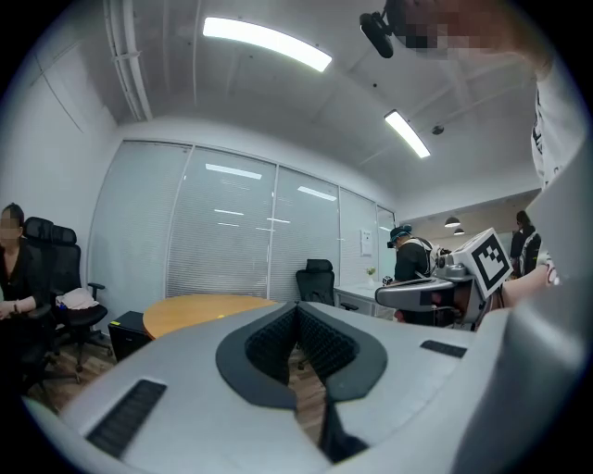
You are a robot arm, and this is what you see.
Prompt: Tell which is farther away: pixel (366, 294) or pixel (334, 165).
Response: pixel (334, 165)

Prompt: I want to know how far pixel (366, 294) is from pixel (182, 214). (Unit: metres)
Response: 2.13 m

Prompt: How far away does pixel (182, 214) sit from the point where this was shot (metres)?
Response: 1.18 m

